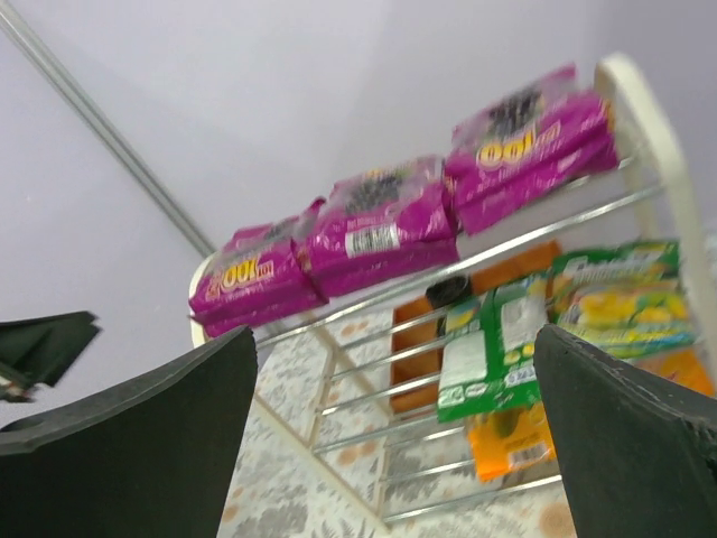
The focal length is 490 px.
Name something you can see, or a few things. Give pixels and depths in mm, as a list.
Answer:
- shelf (666, 168): 318 mm

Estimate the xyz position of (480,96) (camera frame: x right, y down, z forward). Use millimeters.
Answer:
(195, -275, 763)

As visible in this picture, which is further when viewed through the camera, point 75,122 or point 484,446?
point 75,122

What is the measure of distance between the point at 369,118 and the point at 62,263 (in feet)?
2.062

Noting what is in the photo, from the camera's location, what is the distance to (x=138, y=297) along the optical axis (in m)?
1.040

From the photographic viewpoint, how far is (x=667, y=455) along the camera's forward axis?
71 millimetres

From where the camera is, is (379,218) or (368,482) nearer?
(379,218)

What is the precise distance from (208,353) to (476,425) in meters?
0.536

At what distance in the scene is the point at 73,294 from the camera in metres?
0.943

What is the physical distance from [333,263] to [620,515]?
34.8 cm

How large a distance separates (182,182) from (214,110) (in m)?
0.215

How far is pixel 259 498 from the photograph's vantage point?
33.12 inches

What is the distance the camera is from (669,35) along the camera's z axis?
0.624 meters

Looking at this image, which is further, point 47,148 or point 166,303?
point 166,303

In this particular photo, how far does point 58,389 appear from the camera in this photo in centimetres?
88.8

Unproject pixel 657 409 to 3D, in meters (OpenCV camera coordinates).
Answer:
(0.050, 0.024, 0.077)

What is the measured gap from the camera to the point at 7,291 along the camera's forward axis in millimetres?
861

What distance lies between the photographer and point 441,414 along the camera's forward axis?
1.606 ft
